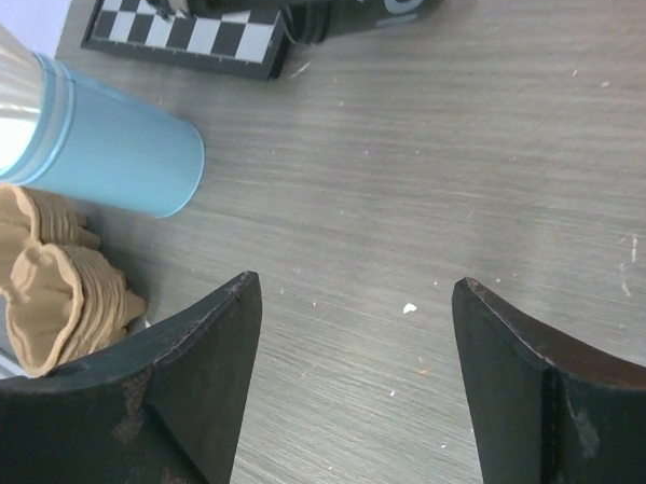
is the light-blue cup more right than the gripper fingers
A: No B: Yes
A: No
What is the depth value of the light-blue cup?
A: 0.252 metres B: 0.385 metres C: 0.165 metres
B: 0.385 metres
